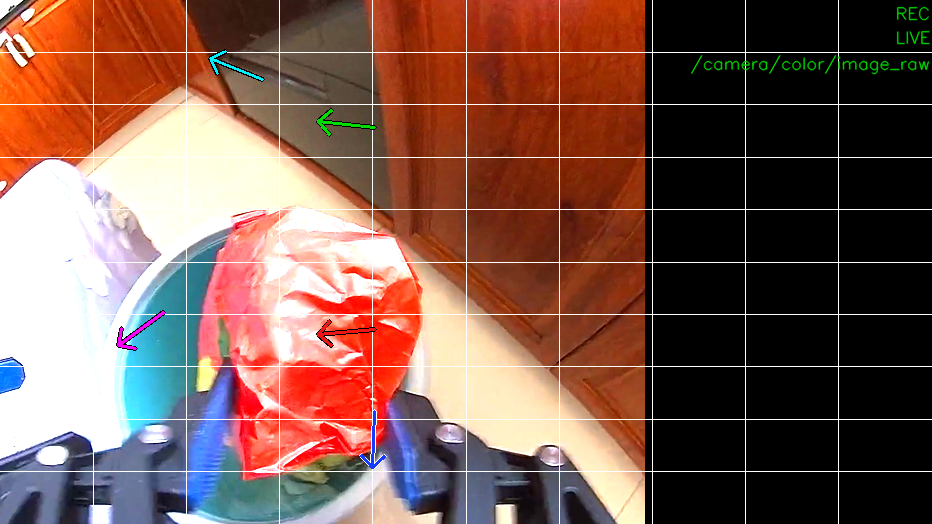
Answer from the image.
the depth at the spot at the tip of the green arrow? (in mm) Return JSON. {"value_mm": 603}
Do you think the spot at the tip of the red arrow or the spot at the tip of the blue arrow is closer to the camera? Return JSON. {"value": "spot at the tip of the red arrow"}
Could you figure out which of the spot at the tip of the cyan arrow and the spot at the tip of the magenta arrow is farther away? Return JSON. {"value": "spot at the tip of the cyan arrow"}
